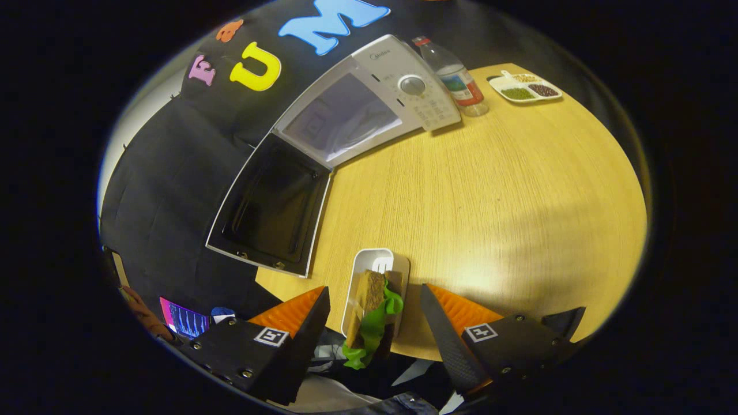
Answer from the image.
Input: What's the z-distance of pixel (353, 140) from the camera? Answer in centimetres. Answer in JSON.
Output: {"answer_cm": 43.2}
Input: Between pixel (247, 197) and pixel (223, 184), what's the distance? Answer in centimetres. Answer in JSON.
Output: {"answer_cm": 77.8}
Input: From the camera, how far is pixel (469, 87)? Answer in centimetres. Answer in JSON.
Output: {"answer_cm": 22.4}
